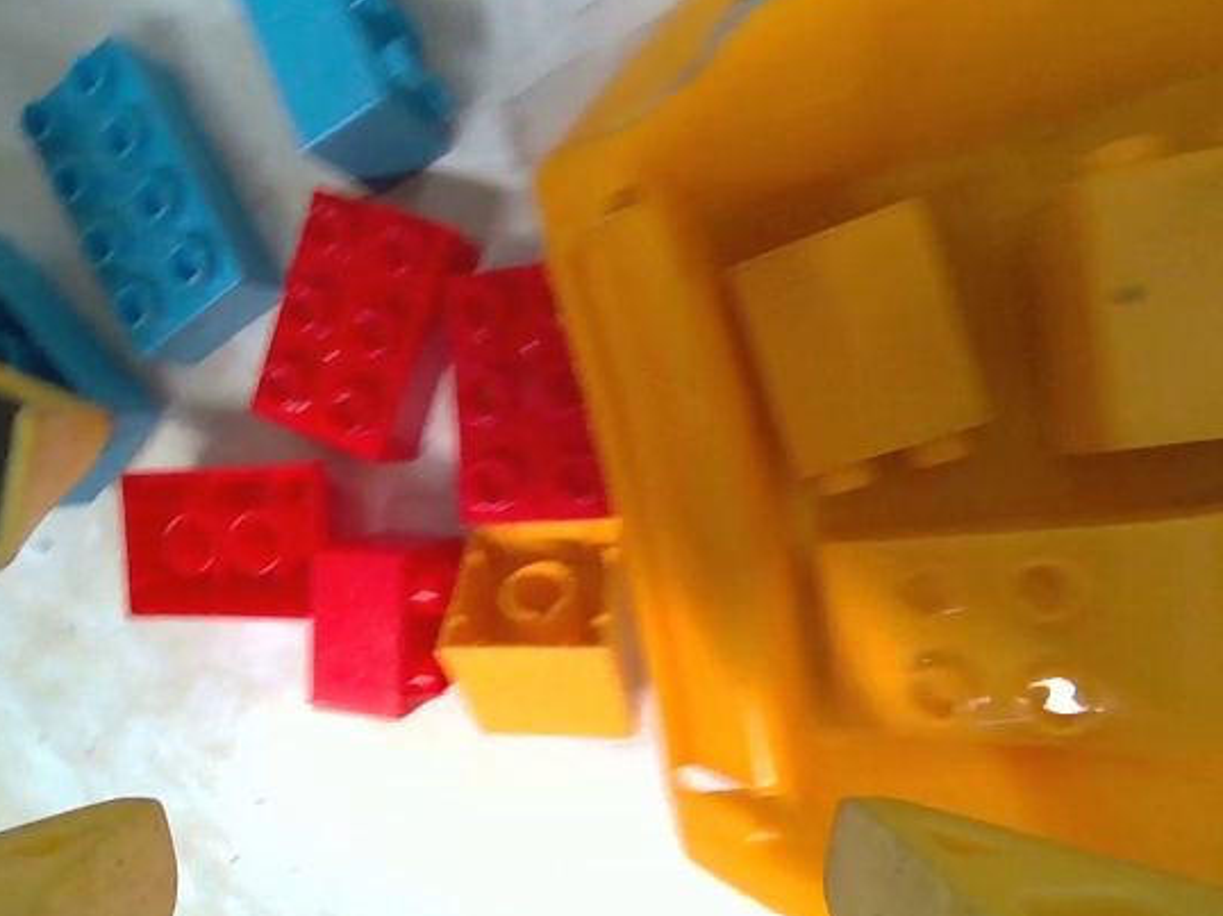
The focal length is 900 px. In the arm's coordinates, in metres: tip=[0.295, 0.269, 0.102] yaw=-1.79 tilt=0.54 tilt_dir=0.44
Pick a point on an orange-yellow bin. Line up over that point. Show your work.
Orange-yellow bin: pixel (678, 519)
Spot straight below the gripper: (632, 693)
Gap right in the image ≈ 0.011 m
Gap up in the image ≈ 0.032 m
Image right, in the arm's axes = (cos(yaw), sin(yaw)) = (cos(-1.79), sin(-1.79)) = (-0.217, -0.976)
Image up, in the arm's axes = (-sin(yaw), cos(yaw)) = (0.976, -0.217)
Move = gap right × image right + gap up × image up = 0.011 × (-0.217, -0.976) + 0.032 × (0.976, -0.217) = (0.029, -0.018) m
Target = tip + move = (0.295, 0.269) + (0.029, -0.018) = (0.324, 0.251) m
Length of the move = √(0.029² + (-0.018)²) = 0.034 m
Lined up to begin with (within 0.02 m)? 0.034 ≥ 0.02, so no
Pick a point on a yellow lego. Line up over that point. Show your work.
Yellow lego: pixel (542, 626)
Spot straight below the gripper: (632, 693)
Gap right in the image ≈ -0.017 m
Gap up in the image ≈ 0.011 m
Image right, in the arm's axes = (cos(yaw), sin(yaw)) = (cos(-1.79), sin(-1.79)) = (-0.217, -0.976)
Image up, in the arm's axes = (-sin(yaw), cos(yaw)) = (0.976, -0.217)
Move = gap right × image right + gap up × image up = -0.017 × (-0.217, -0.976) + 0.011 × (0.976, -0.217) = (0.014, 0.014) m
Target = tip + move = (0.295, 0.269) + (0.014, 0.014) = (0.309, 0.283) m
Length of the move = √(0.014² + 0.014²) = 0.01980 m
Lined up to begin with (within 0.02 m)? 0.01980 < 0.02, so yes
